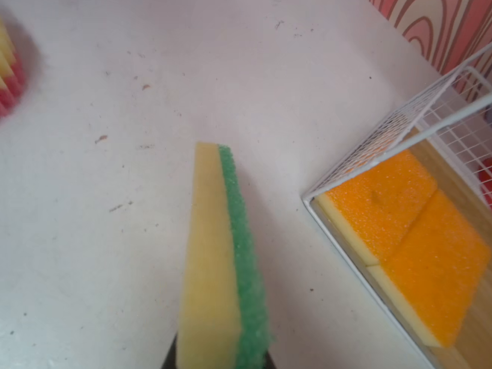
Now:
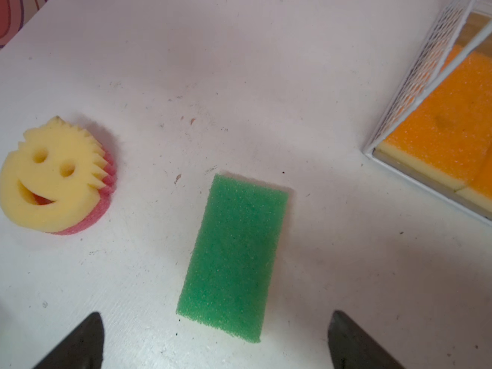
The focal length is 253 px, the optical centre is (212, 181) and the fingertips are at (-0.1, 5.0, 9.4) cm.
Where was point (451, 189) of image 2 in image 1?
[364, 263]
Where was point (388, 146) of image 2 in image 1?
[327, 200]
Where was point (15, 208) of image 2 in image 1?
out of view
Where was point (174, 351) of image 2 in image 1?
out of view
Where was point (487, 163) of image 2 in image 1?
[399, 249]
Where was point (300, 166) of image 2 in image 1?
[242, 186]
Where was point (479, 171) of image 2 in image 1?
[392, 255]
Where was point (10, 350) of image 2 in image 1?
out of view
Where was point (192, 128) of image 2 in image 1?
[142, 94]
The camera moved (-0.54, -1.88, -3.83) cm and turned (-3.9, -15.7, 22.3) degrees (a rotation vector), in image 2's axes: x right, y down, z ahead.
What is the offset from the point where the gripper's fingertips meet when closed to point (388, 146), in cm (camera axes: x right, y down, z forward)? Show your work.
In image 1: (327, 200)
Lens distortion: small
Without the rotation = (327, 200) rotated by (3.9, 15.7, -22.3) degrees = (419, 116)
Disparity in x = 419 - 388 = 31 px
Pixels from centre = 419 - 212 = 207 px
Depth = (focal length * move right - pixels from centre * move ahead) / disparity = (253 * (-0.54) - 207 * (-3.83)) / 31 = (-136.62 - (-792.81)) / 31 = 656.19 / 31 = 21.2 cm
Right of the camera: about 14.9 cm
Down from the camera: about -2.7 cm
From the fingertips = (right, down, depth) - fingertips = (14.9, -2.7, 21.2) - (-0.1, 5.0, 9.4) = (15.0, -7.7, 11.8) cm
Would closing now pinch that exact spot? no
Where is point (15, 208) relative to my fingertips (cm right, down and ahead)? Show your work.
In image 1: out of view, so can't triangulate
Depth: about 22.9 cm
Right of the camera: about -17.9 cm
Down from the camera: about 2.3 cm
From the fingertips = (right, down, depth) - fingertips = (-17.9, 2.3, 22.9) - (-0.1, 5.0, 9.4) = (-17.8, -2.7, 13.5) cm
Would closing now pinch that exact spot? no
